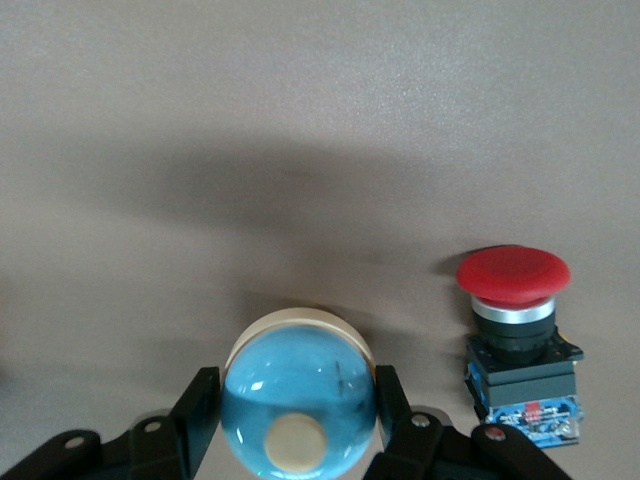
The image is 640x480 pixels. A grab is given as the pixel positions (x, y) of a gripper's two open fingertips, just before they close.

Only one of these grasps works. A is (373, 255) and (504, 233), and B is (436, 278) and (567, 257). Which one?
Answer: B

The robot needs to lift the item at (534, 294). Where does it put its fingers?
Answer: [[437, 347], [583, 326]]

